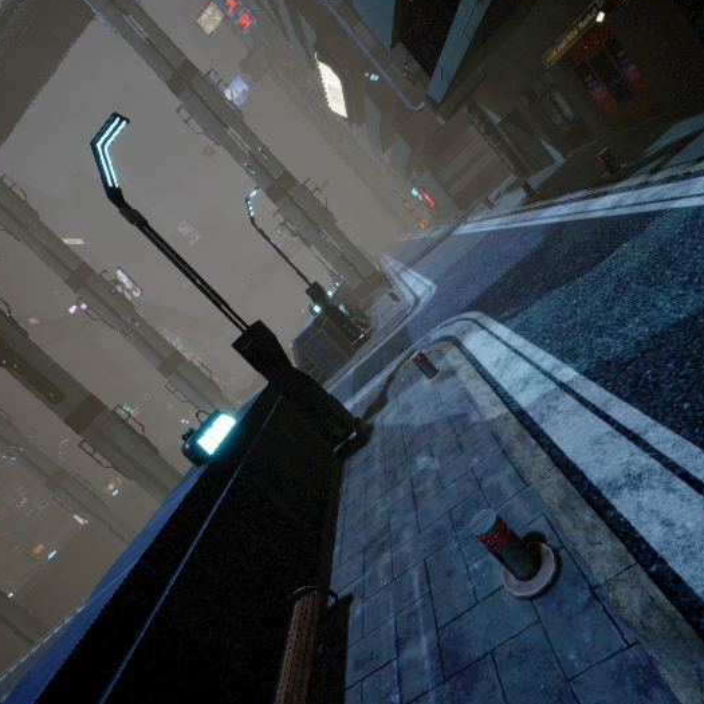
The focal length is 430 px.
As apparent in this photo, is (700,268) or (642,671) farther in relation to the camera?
(700,268)

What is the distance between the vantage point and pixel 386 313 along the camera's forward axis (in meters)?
18.7

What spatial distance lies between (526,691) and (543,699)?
5.0 inches

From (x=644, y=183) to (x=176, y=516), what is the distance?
9.42m

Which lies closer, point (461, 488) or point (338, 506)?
point (461, 488)

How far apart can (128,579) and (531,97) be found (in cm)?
1700

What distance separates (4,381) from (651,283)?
282 ft

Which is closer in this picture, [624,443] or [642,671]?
[642,671]

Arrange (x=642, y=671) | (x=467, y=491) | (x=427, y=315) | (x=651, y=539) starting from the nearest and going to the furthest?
(x=642, y=671), (x=651, y=539), (x=467, y=491), (x=427, y=315)

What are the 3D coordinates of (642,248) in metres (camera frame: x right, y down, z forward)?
(4.04, -1.41, 6.06)

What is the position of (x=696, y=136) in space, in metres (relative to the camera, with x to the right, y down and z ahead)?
(6.09, -3.79, 7.81)

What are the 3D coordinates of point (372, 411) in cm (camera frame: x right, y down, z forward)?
(44, 132, 934)

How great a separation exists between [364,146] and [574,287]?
65.0m

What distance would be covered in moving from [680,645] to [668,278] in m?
4.17

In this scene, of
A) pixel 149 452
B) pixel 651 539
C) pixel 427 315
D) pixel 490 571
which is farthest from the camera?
pixel 149 452

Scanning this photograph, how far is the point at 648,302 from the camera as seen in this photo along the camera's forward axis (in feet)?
16.2

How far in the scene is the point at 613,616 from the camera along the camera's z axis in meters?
2.56

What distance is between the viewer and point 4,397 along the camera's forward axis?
209 ft

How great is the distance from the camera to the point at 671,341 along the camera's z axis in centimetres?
415

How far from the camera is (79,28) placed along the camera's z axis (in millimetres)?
33387

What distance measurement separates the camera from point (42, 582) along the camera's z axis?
4139 cm

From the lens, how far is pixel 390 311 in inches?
716

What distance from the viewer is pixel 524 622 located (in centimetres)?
294
